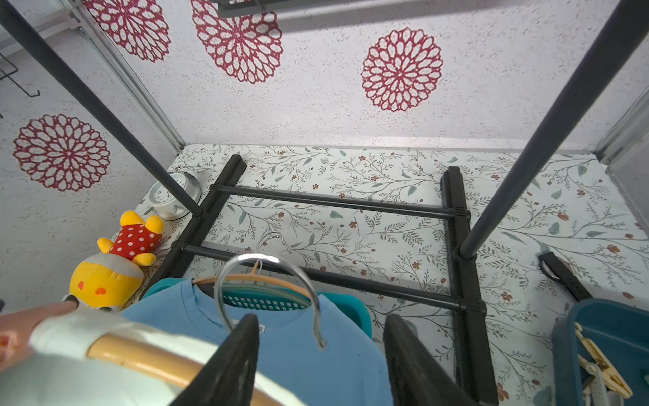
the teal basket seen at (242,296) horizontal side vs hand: left
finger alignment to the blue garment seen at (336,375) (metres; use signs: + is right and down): 0.01, 0.18
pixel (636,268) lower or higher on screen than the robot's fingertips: higher
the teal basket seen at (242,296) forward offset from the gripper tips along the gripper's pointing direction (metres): 0.18
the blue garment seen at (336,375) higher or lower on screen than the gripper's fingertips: lower
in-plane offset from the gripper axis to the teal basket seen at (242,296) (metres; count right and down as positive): -0.12, 0.19
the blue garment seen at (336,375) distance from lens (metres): 0.24
